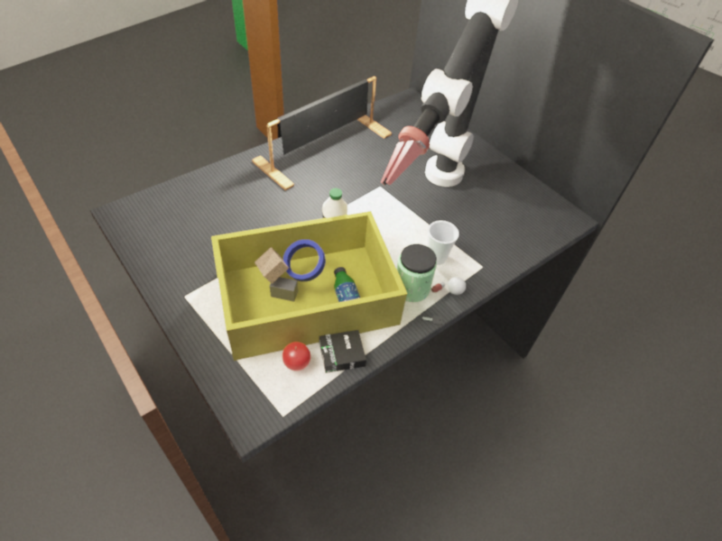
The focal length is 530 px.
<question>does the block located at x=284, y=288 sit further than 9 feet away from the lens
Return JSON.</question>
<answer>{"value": false}</answer>
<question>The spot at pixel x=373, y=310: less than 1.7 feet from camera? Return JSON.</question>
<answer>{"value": false}</answer>
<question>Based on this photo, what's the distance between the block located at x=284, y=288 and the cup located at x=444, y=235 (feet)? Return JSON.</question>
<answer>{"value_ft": 1.4}</answer>
